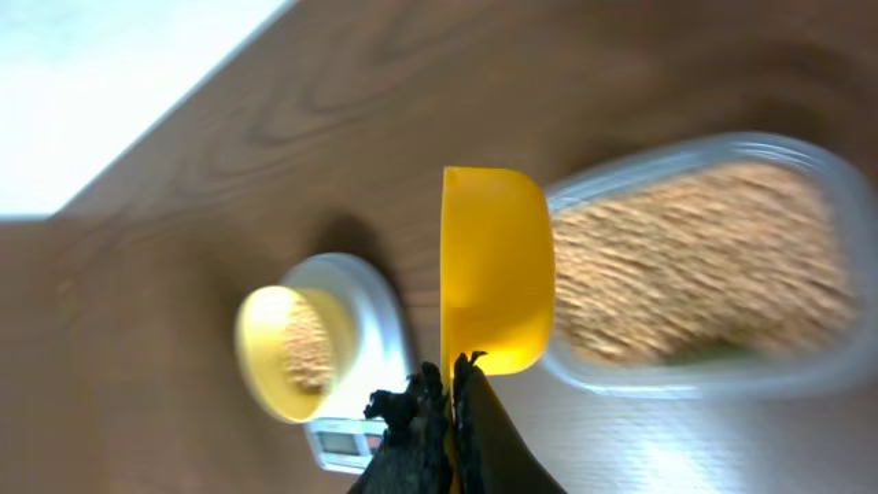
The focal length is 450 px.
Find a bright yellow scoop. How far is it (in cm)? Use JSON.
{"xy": [498, 260], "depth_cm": 11.3}
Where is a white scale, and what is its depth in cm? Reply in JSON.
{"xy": [343, 434], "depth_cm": 44.4}
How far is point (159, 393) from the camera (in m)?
0.713
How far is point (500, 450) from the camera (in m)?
0.063
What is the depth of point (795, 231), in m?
0.208
